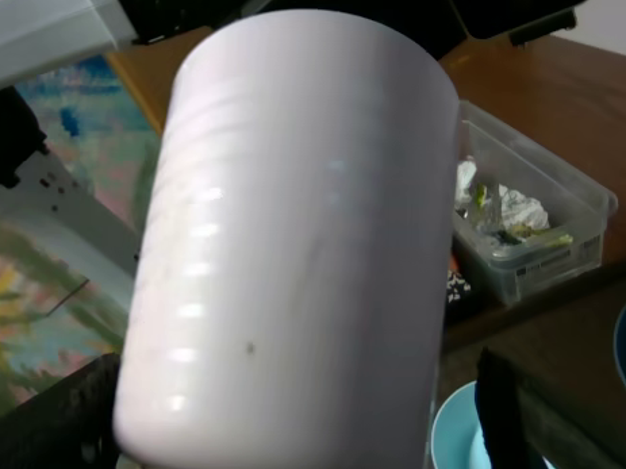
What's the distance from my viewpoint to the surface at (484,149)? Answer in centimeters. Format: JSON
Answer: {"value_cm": 65.1}
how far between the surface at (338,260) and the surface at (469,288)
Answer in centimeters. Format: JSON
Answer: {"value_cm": 47.0}
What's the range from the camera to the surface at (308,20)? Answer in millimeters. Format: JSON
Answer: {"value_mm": 81}
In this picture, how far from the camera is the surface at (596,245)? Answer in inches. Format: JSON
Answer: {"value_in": 17.8}
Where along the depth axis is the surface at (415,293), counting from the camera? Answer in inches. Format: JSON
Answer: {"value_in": 3.1}
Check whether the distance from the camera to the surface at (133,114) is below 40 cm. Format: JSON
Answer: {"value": false}
